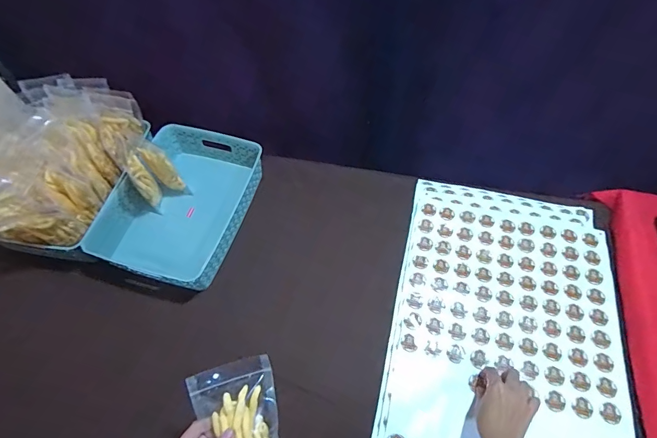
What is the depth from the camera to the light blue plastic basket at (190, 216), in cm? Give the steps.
Edge pixels: (216, 132), (143, 277)
Real size parallel to the image plane: about 31.8 cm
Size in the image = sqrt((216 - 143)^2 + (277 - 132)^2) = 162 px
Focal length: about 380 px
Distance from the camera = focal length * real size / size in the image = 380 * 31.8 / 162 = 74.6 cm
